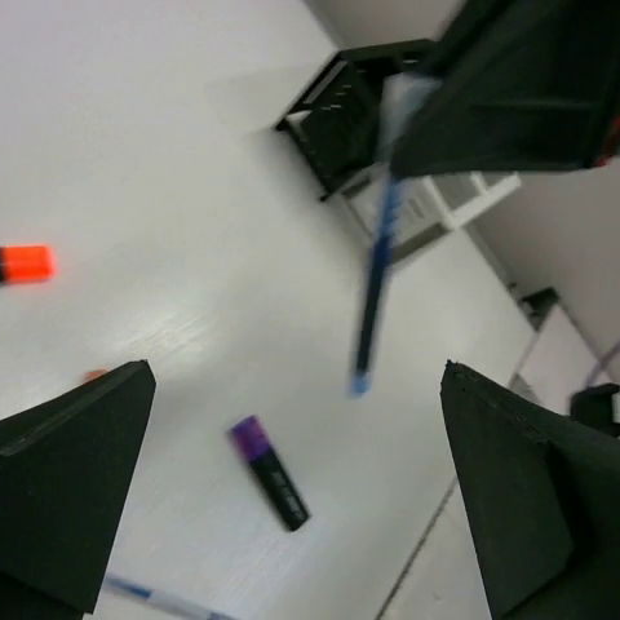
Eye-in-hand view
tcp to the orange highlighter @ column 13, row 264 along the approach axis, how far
18.7 centimetres
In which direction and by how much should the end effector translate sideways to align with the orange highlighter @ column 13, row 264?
21.6 centimetres to the left
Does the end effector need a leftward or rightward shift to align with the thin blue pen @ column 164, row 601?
Left
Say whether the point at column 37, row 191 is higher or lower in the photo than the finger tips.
Higher
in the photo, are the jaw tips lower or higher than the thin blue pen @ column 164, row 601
Higher
